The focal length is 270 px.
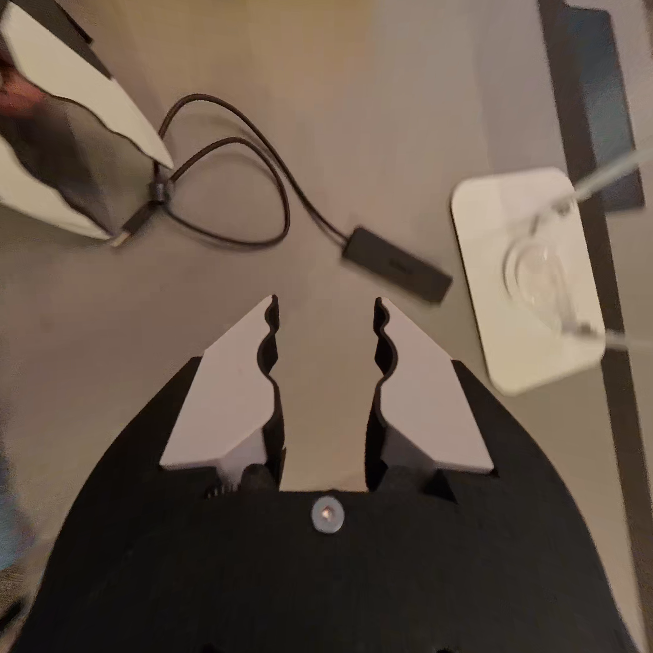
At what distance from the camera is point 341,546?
0.046 meters

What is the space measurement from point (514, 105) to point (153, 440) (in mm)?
450

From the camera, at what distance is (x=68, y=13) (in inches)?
8.31

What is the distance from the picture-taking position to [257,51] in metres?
0.248

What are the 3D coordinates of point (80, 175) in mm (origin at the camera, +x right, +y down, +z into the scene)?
(-191, -117, 213)

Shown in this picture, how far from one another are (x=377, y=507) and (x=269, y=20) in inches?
14.88

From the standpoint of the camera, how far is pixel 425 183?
28.2 cm

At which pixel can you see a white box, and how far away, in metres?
(523, 275), 0.291 metres

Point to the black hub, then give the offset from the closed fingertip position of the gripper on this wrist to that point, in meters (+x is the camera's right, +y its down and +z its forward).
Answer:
[396,265], offset (0.065, -0.043, 0.104)

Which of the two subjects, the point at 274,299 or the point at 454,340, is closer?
the point at 274,299

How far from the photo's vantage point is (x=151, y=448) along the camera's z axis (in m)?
0.064

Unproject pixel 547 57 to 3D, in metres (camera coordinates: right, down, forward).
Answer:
(0.262, -0.318, 0.324)

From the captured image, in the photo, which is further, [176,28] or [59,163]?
[176,28]

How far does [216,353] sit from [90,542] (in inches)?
2.10

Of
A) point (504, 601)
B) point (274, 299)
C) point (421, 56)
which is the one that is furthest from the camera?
point (421, 56)

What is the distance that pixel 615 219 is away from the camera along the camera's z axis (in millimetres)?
340

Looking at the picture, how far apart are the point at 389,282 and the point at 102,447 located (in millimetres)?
276

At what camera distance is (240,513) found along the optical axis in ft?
0.162

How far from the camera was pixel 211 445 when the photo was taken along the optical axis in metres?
0.065
